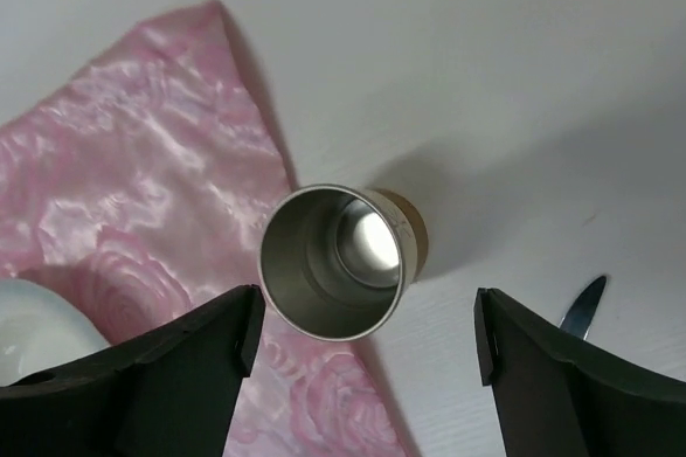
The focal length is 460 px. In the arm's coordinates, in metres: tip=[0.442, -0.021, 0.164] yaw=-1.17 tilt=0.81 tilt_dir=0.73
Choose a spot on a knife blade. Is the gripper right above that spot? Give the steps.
Knife blade: at (581, 307)
Going straight down, the gripper lands at: (451, 244)
Offset right in the picture: about 0.077 m
Offset up in the picture: about -0.035 m
Picture right, in the arm's axes = (cos(yaw), sin(yaw)) = (cos(-1.17), sin(-1.17)) = (0.390, -0.921)
Picture up, in the arm's axes = (-sin(yaw), cos(yaw)) = (0.921, 0.390)
Move = offset right * picture right + offset up * picture up = 0.077 * (0.390, -0.921) + (-0.035) * (0.921, 0.390) = (-0.002, -0.085) m
Goal = tip + move = (0.442, -0.021) + (-0.002, -0.085) = (0.440, -0.106) m
Length of the move = sqrt((-0.002)^2 + (-0.085)^2) = 0.085 m
Lined up (within 0.02 m)? 0.085 >= 0.02, so no
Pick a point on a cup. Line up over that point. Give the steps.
Cup: at (339, 261)
Going straight down, the gripper lands at: (451, 244)
Offset right in the picture: about -0.069 m
Offset up in the picture: about -0.012 m
Picture right, in the arm's axes = (cos(yaw), sin(yaw)) = (cos(-1.17), sin(-1.17)) = (0.390, -0.921)
Picture up, in the arm's axes = (-sin(yaw), cos(yaw)) = (0.921, 0.390)
Move = offset right * picture right + offset up * picture up = -0.069 * (0.390, -0.921) + (-0.012) * (0.921, 0.390) = (-0.038, 0.059) m
Goal = tip + move = (0.442, -0.021) + (-0.038, 0.059) = (0.404, 0.038) m
Length of the move = sqrt((-0.038)^2 + 0.059^2) = 0.070 m
Lined up already (within 0.02 m)? 0.070 >= 0.02, so no
